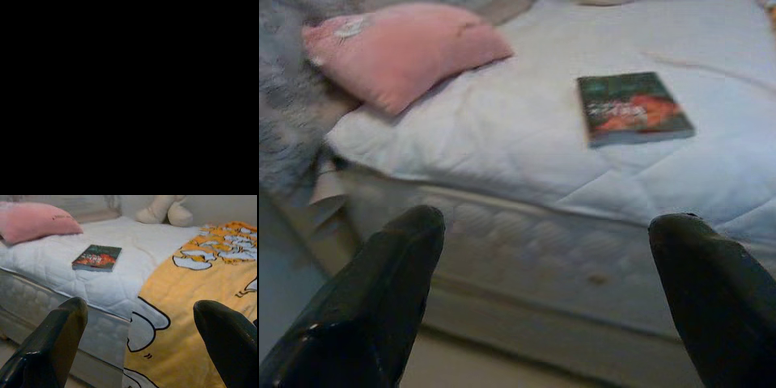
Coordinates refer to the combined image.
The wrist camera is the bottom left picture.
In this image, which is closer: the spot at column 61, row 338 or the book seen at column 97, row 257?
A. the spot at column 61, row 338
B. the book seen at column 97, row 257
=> A
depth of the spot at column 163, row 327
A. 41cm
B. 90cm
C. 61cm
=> A
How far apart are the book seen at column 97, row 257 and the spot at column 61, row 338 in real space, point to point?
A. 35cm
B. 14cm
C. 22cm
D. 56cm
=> D
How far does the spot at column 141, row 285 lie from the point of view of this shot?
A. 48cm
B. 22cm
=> A
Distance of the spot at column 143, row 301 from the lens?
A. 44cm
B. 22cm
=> A
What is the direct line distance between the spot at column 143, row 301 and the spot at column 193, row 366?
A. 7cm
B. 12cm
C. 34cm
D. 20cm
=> D
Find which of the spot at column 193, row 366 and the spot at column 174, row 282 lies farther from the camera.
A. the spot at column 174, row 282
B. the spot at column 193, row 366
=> A
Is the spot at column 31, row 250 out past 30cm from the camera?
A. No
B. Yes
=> B
